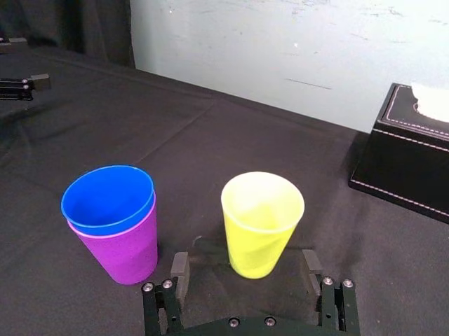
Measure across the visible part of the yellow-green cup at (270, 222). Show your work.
Real span ≈ 5.7 cm
Endpoints: (225, 229), (300, 218)
Apparent span = sqrt((300 - 225)^2 + (229 - 218)^2) = 76 px
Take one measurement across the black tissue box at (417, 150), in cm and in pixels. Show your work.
Real span ≈ 10.1 cm
Endpoints: (397, 204), (430, 118)
Apparent span = sqrt((430 - 397)^2 + (204 - 118)^2) = 92 px
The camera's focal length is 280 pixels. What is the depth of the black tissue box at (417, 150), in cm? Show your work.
Distance = focal length * real span / apparent span = 280 * 10.1 / 92 = 30.7 cm
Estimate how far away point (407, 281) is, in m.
0.251
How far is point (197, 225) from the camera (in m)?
0.295
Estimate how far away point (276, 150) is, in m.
0.406
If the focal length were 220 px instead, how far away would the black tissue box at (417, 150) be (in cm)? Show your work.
Distance = focal length * real span / apparent span = 220 * 10.1 / 92 = 24.2 cm
